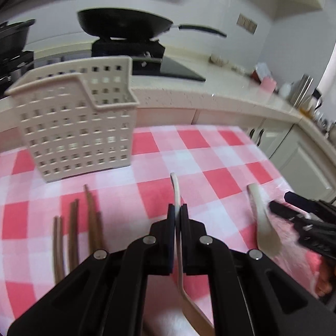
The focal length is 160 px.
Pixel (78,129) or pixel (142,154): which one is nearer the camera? pixel (78,129)
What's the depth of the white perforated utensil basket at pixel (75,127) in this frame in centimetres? 15 cm
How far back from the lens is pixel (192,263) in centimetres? 7 cm
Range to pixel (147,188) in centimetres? 22 cm
